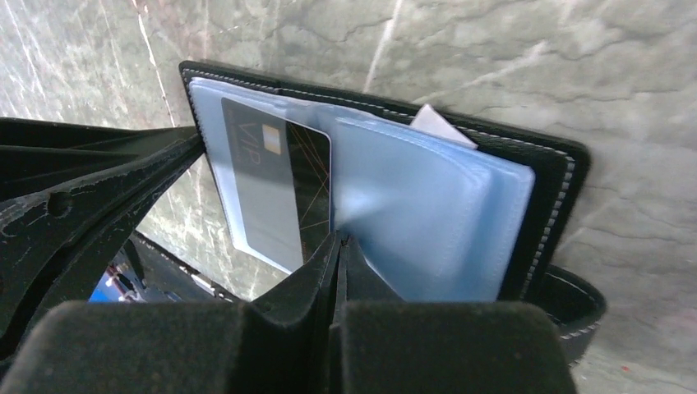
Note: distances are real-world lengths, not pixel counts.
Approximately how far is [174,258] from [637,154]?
12.96 inches

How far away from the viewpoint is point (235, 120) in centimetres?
14.7

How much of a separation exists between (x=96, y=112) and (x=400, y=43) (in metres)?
0.251

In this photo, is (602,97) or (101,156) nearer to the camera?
(602,97)

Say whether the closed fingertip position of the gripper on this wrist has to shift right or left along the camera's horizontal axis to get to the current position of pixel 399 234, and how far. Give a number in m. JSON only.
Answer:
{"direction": "right", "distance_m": 0.022}

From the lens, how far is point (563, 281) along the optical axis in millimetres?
106

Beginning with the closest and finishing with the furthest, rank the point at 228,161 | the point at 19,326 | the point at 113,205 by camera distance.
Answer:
the point at 19,326, the point at 113,205, the point at 228,161

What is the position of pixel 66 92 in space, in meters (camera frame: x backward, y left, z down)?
(-0.269, 0.220, -0.079)

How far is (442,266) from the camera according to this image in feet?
0.409

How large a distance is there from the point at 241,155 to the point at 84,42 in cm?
14.7

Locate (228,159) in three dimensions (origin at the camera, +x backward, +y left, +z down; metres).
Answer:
(-0.164, 0.059, -0.017)

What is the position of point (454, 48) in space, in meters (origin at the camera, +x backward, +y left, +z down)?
(-0.094, -0.026, -0.039)

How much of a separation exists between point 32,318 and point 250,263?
12.7 centimetres

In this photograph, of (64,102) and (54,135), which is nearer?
(54,135)

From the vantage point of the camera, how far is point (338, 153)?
127mm

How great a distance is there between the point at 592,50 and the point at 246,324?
89 millimetres

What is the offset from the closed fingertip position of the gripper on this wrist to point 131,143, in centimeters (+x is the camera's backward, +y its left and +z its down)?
(-1.4, 9.7, -4.3)

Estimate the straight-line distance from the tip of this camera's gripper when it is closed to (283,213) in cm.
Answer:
3.1

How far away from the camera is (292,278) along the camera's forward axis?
94 mm

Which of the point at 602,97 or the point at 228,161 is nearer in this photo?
the point at 602,97

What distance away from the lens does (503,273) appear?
113 millimetres

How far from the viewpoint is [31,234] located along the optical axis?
0.103 meters

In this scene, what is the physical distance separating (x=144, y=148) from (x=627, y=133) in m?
0.177

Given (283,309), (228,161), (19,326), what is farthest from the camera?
(228,161)

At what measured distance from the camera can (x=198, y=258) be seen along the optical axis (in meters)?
0.277

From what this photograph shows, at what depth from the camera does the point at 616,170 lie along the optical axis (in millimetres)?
86

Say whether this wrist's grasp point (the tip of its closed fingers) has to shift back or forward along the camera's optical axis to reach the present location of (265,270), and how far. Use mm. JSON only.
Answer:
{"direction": "forward", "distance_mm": 72}
